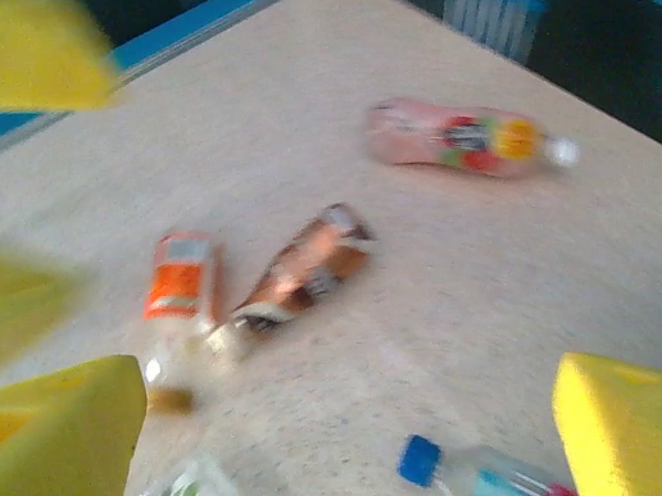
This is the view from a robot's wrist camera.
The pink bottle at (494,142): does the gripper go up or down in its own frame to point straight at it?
down

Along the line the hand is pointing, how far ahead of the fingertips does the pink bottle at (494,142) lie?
approximately 39.7 cm

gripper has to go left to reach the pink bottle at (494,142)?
no

